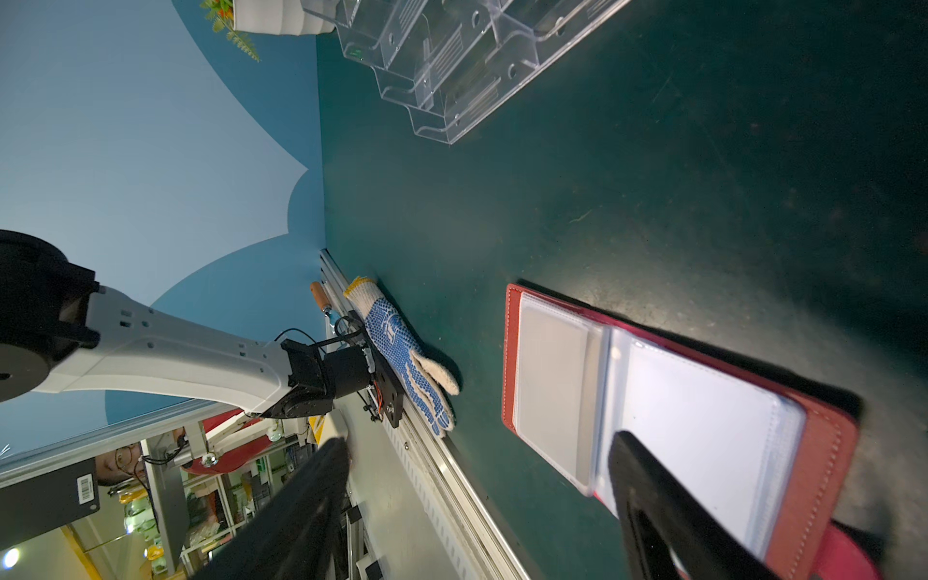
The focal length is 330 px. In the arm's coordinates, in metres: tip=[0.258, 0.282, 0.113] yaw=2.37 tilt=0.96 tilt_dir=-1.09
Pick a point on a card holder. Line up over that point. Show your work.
Card holder: pixel (677, 401)
Spot straight below the gripper: (643, 369)
Gap right in the picture ≈ 0.015 m
Gap up in the picture ≈ -0.008 m
Picture right, in the arm's axes = (cos(yaw), sin(yaw)) = (cos(2.37), sin(2.37)) = (-0.717, 0.697)
Picture up, in the arm's axes = (-sin(yaw), cos(yaw)) = (-0.697, -0.717)
Move = gap right * picture right + gap up * picture up = 0.015 * (-0.717, 0.697) + (-0.008) * (-0.697, -0.717) = (-0.005, 0.016) m
Target = tip + move = (0.258, 0.282) + (-0.005, 0.016) = (0.253, 0.298) m
Length of the move = sqrt((-0.005)^2 + 0.016^2) = 0.017 m
Lined up before moving (within 0.02 m)? 0.017 < 0.02, so yes
